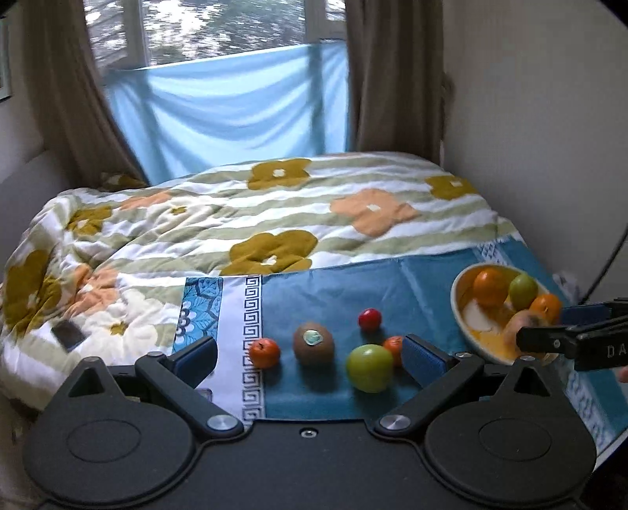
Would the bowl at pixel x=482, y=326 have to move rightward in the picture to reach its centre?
No
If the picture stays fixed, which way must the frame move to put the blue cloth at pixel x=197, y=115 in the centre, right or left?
Left
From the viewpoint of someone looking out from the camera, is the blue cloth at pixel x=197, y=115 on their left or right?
Left
